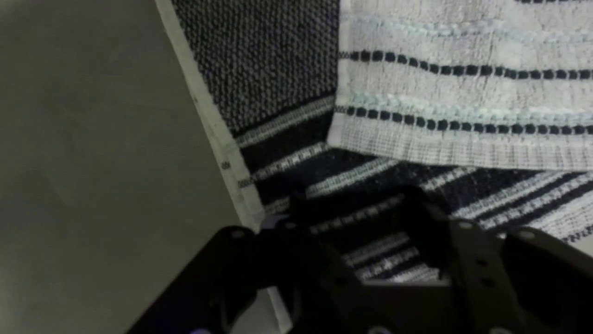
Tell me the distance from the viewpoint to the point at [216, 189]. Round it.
19 cm
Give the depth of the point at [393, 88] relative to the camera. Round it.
18 cm
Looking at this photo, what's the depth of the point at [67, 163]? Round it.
19 cm
